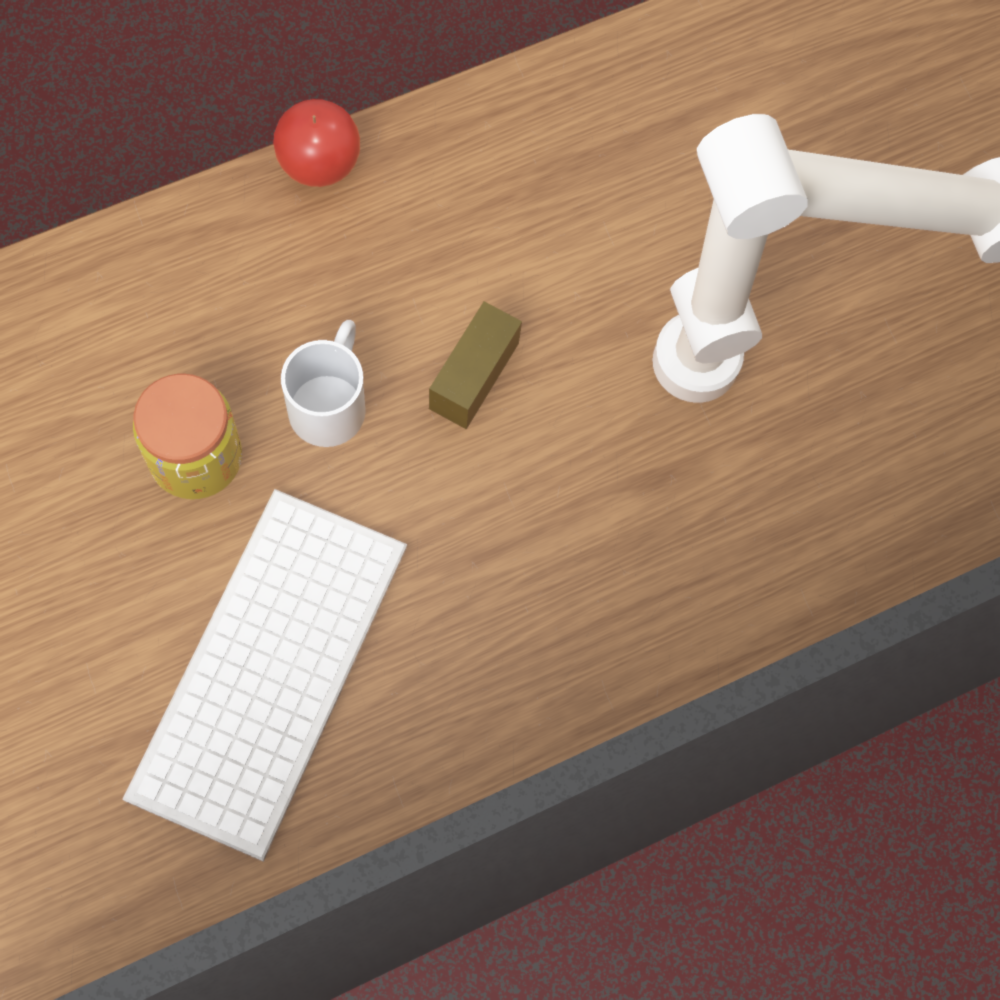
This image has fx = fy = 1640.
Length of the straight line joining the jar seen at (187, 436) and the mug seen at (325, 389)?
0.17 m
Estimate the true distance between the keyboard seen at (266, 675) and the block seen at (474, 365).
0.33 m
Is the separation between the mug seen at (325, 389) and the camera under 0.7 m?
nope
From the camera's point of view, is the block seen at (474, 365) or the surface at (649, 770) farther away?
the block seen at (474, 365)
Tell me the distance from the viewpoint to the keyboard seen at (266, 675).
1.42 m
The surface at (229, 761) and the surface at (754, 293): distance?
0.66 m
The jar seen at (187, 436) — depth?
1.39 m
